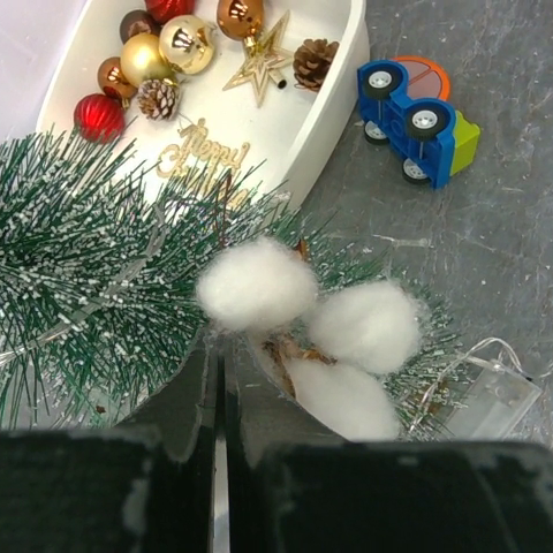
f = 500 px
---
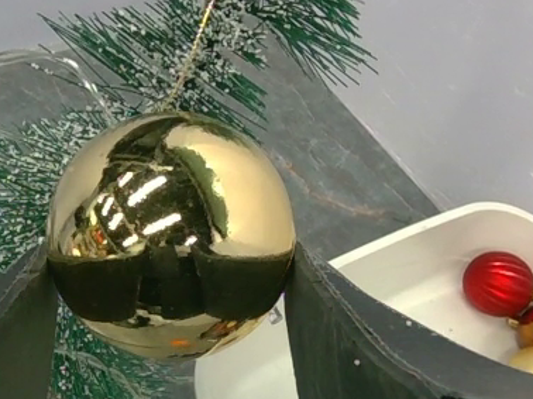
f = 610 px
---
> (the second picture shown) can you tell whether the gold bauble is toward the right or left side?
Left
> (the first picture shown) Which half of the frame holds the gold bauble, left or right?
Left
